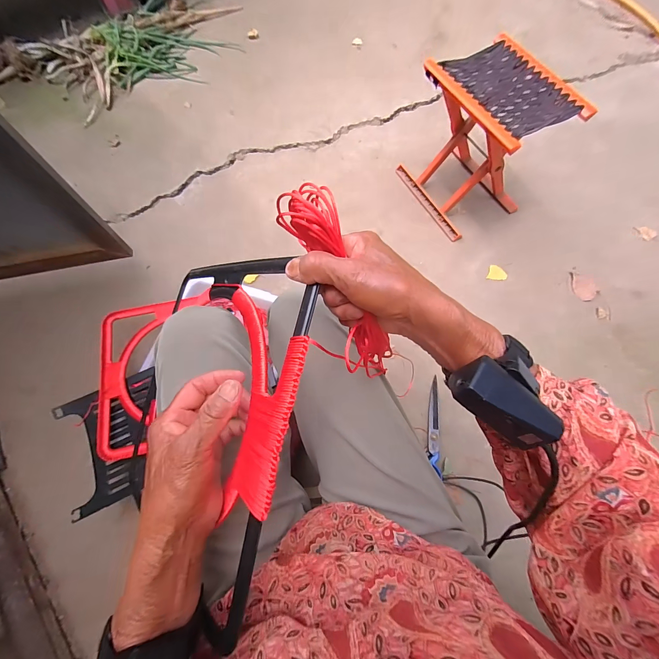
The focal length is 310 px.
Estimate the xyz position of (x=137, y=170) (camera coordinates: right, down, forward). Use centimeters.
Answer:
(-64.9, -53.7, 103.9)

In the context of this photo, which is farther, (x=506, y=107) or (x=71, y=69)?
(x=71, y=69)

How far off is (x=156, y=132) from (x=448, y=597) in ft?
4.74

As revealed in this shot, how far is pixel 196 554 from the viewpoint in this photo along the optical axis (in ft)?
0.77

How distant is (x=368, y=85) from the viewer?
119.2 centimetres

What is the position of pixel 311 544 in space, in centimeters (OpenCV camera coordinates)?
(-1.9, 22.4, 32.1)

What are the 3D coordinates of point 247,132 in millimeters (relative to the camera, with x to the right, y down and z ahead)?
(-292, -706, 1104)

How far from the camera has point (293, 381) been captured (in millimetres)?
238

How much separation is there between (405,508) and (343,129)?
1196 mm

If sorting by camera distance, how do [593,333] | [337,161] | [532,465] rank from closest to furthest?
1. [532,465]
2. [593,333]
3. [337,161]

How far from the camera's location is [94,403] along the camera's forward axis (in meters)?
0.66

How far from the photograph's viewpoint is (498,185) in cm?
95.0

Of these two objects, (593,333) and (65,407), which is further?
(593,333)

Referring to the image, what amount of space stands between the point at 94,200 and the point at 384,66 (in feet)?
3.93

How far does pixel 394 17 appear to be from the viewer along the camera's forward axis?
1.36m

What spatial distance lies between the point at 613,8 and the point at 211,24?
181.0cm

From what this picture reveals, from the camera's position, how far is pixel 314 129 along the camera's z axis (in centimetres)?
110.5

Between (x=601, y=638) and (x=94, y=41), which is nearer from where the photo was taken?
(x=601, y=638)

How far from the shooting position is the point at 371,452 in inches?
14.09

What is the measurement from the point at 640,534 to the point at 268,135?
128.9 cm

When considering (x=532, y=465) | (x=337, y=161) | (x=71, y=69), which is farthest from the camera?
(x=71, y=69)

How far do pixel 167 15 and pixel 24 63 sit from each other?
569 millimetres

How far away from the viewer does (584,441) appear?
22.1cm
